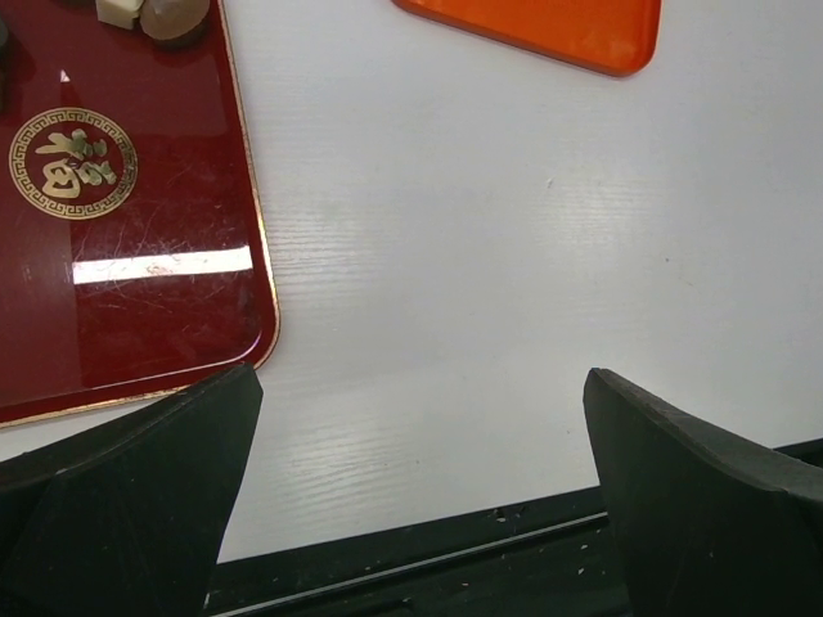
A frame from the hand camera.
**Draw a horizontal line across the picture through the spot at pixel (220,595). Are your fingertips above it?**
Yes.

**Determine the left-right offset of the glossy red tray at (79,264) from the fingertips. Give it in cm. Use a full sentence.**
Relative to the jaws, the side-to-side position of the glossy red tray at (79,264) is 17.3 cm to the left.

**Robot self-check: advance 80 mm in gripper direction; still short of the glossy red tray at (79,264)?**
Yes.

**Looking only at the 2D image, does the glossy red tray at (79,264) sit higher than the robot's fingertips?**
Yes.

